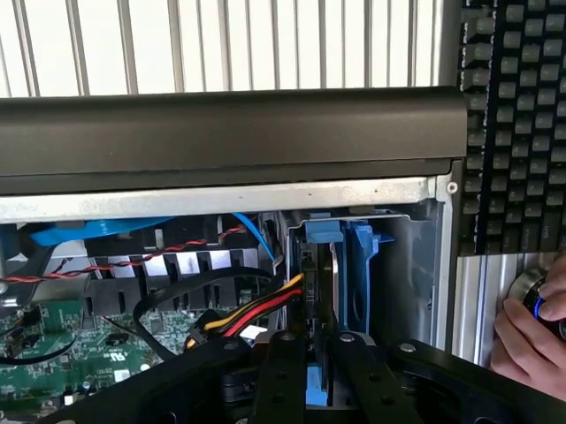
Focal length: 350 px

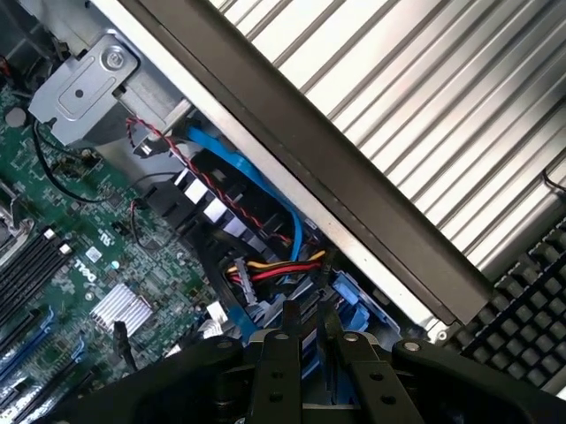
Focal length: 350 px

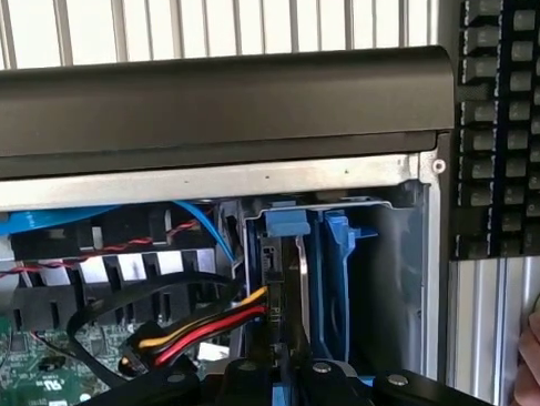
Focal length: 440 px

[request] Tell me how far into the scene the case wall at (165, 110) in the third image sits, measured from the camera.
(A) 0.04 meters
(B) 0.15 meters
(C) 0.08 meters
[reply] B
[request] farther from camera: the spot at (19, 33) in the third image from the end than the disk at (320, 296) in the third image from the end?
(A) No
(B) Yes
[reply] B
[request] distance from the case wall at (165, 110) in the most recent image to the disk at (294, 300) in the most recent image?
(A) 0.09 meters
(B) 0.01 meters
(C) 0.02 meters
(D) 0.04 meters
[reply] A
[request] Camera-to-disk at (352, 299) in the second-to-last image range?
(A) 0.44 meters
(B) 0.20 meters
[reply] B
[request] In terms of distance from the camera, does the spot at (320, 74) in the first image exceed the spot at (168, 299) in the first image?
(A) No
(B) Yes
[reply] B
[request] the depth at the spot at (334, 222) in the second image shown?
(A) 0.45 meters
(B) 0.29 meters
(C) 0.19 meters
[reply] C
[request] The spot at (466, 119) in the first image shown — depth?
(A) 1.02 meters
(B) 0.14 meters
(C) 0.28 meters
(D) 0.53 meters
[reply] B
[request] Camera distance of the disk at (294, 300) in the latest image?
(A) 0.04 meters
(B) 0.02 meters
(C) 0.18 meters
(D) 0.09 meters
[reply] C
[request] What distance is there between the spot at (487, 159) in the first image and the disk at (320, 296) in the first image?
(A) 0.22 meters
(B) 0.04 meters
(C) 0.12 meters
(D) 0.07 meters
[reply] A
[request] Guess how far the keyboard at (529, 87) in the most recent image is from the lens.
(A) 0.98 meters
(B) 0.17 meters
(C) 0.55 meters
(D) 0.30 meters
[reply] D
